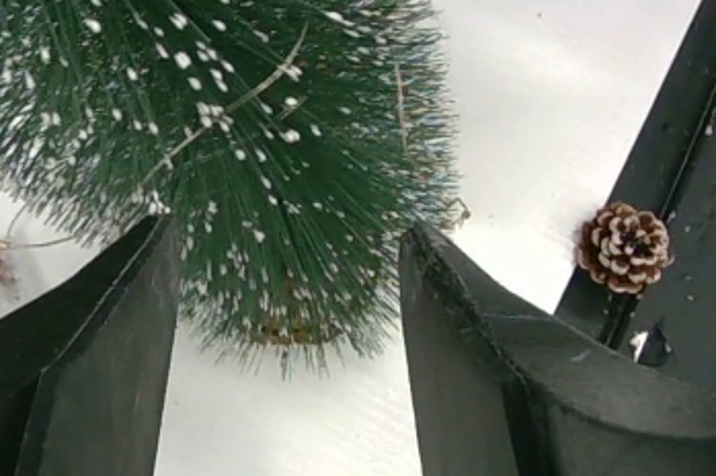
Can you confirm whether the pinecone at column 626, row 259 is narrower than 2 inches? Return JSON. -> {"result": true}
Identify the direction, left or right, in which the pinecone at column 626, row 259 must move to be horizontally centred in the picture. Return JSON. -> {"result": "left"}
